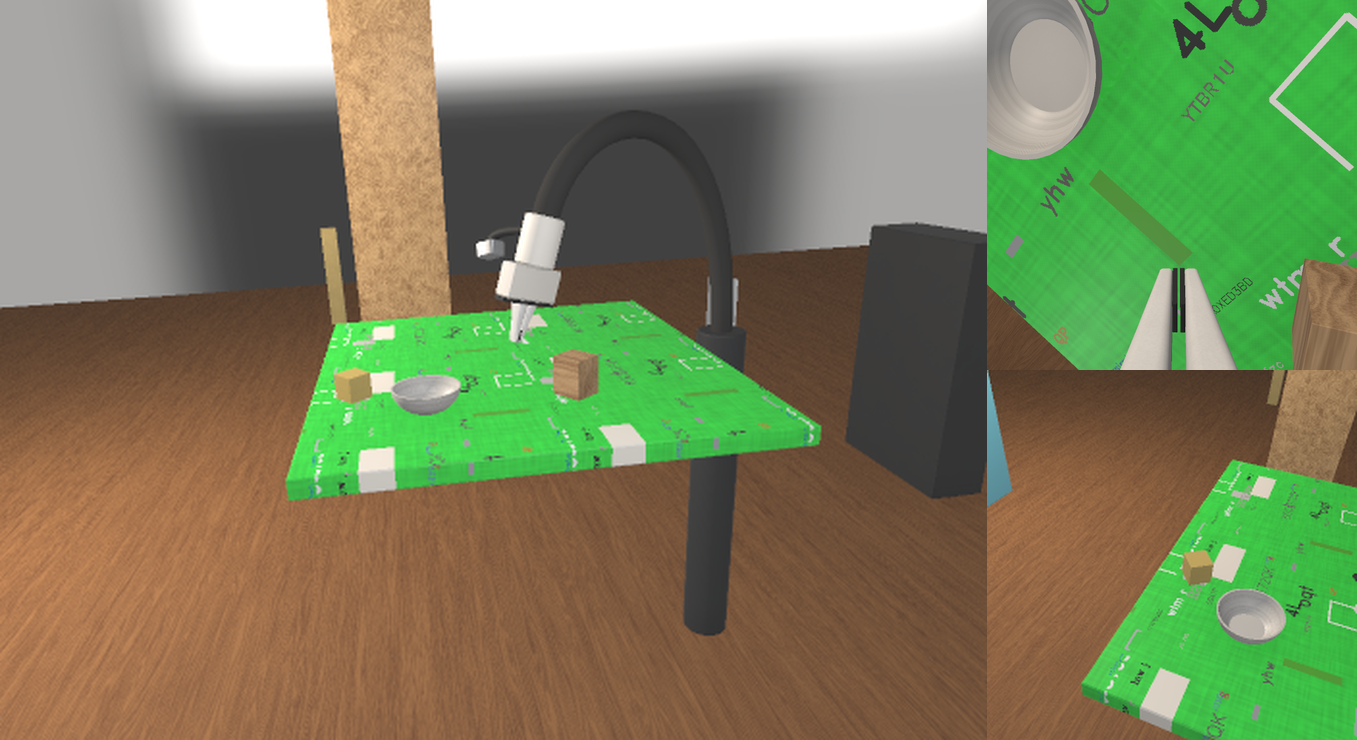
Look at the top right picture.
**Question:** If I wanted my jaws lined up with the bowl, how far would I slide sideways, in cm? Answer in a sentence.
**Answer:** The sideways correction needed to align the end effector with the bowl is 9.0 centimetres to the left.

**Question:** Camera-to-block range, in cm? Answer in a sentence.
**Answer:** The camera sees the block at a depth of 16.0 centimetres.

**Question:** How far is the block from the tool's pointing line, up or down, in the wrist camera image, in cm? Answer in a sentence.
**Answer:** Seen from the wrist camera, the block sits off the gripper axis vertically, at 3.2 centimetres down.

